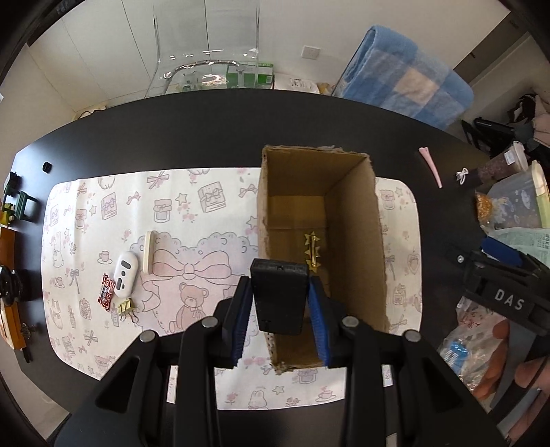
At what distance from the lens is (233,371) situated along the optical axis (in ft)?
0.846

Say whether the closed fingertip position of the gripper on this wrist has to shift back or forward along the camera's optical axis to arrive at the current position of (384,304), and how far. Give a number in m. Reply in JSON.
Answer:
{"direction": "forward", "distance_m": 0.033}

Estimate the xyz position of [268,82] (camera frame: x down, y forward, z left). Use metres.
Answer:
(-0.808, 0.984, 0.061)

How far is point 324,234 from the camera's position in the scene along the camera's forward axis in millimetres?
305

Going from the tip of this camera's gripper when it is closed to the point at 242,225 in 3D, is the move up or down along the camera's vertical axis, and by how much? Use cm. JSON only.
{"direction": "up", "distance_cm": 3.8}

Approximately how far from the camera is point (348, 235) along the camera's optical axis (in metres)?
0.238

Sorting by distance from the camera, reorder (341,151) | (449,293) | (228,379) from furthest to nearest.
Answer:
(449,293)
(228,379)
(341,151)

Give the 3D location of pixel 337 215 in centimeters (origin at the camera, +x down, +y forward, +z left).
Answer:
(-1.5, 26.7, -7.5)

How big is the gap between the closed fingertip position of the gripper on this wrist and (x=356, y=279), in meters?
0.122

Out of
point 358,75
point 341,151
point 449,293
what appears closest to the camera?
point 341,151

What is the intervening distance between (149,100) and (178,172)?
0.200 meters

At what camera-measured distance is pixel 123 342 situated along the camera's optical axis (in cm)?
23.7

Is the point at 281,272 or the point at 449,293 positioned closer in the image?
the point at 281,272

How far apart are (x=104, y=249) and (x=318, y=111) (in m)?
0.450

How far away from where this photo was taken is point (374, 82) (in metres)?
0.466

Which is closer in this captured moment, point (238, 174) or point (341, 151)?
point (341, 151)

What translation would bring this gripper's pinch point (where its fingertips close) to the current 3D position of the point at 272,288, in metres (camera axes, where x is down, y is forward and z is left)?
(0.001, -0.010, 0.004)

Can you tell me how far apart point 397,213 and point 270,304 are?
0.313 m

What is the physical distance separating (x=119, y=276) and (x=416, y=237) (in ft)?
1.657

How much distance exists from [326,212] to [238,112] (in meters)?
0.229

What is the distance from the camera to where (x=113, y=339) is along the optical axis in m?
0.234

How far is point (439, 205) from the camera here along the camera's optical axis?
361mm

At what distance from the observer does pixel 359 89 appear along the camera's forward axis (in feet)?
1.648

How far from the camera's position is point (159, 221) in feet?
0.918

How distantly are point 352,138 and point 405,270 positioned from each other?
0.847 ft

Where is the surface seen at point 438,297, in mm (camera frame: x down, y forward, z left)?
(143, 326, -324)
